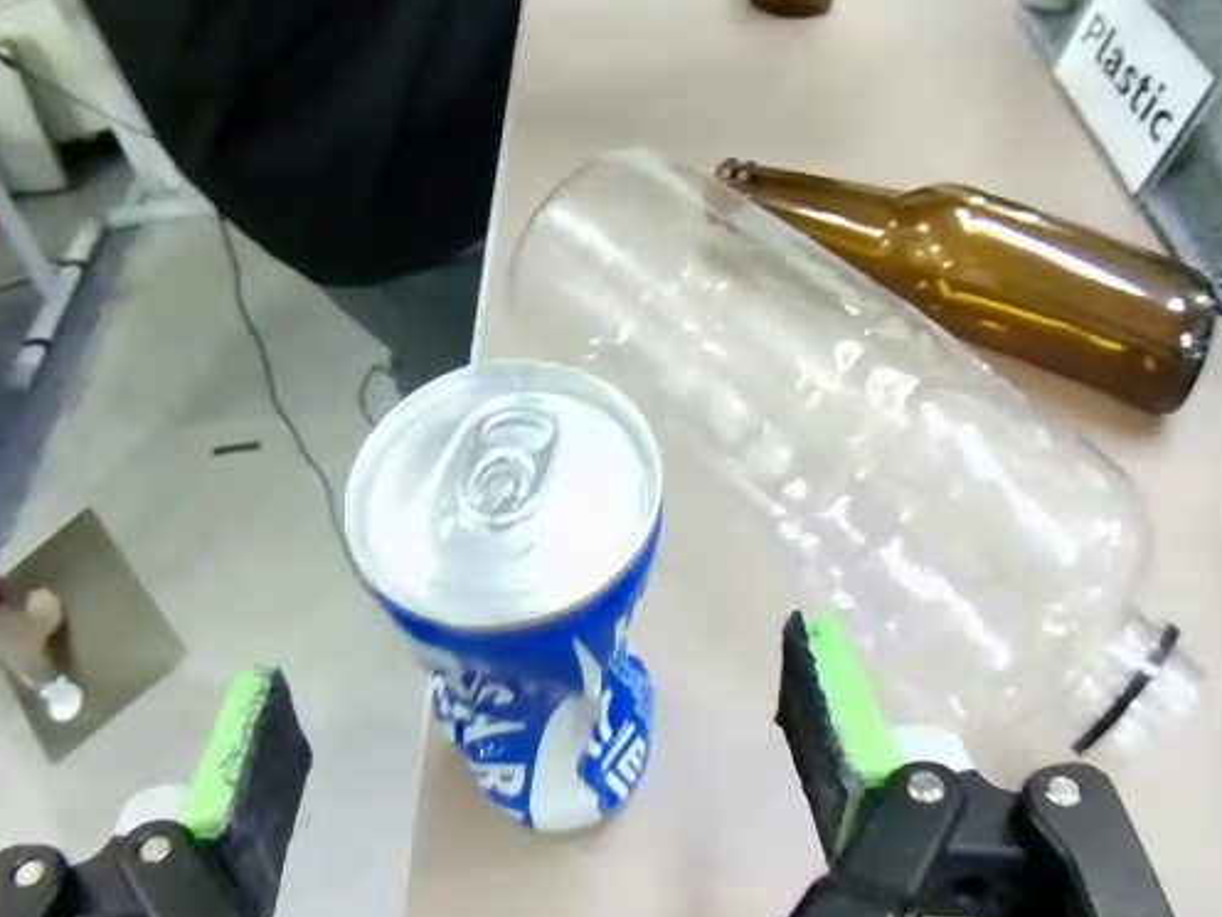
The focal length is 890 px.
the blue can, width
I need it in millimetres.
=> ~42 mm.
